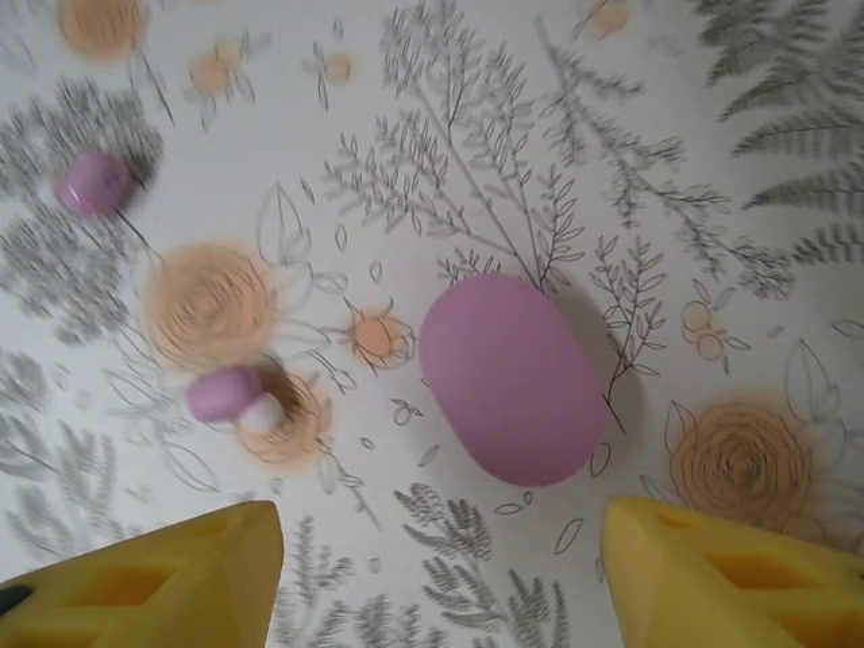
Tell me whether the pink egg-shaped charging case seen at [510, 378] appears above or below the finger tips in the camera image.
Above.
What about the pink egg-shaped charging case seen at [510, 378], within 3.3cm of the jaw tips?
No.
